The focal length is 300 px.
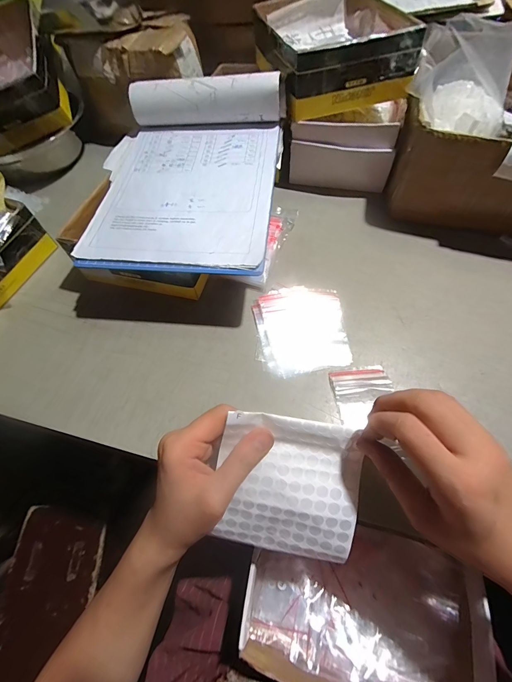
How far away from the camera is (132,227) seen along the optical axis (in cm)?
35.5

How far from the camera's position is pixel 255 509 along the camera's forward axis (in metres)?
0.258

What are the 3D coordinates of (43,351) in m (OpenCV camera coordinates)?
(-0.262, 0.013, 0.370)

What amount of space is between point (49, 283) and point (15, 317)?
63mm

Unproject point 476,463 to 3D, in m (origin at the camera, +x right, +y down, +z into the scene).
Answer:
(0.134, 0.075, 0.183)

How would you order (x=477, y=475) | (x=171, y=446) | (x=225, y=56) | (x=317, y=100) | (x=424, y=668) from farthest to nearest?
1. (x=225, y=56)
2. (x=317, y=100)
3. (x=424, y=668)
4. (x=171, y=446)
5. (x=477, y=475)

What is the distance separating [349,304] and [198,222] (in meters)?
0.209

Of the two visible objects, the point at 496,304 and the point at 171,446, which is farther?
the point at 496,304

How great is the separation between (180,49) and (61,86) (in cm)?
21.4

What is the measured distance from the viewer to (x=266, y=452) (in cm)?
24.9

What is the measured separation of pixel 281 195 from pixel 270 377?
325 mm

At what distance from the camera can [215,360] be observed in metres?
0.352

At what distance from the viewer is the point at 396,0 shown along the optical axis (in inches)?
23.14

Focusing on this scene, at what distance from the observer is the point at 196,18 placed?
1.771 feet

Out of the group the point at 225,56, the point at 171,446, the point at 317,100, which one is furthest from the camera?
the point at 225,56

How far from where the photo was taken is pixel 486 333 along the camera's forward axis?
1.150ft

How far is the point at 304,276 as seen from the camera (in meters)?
0.406

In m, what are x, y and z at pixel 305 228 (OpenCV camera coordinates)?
(0.075, -0.168, 0.448)

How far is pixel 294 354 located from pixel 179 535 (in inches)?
8.05

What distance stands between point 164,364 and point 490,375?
363 millimetres

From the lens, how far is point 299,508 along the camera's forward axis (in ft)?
0.835

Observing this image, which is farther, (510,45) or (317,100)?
(317,100)

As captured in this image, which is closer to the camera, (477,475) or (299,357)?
(477,475)
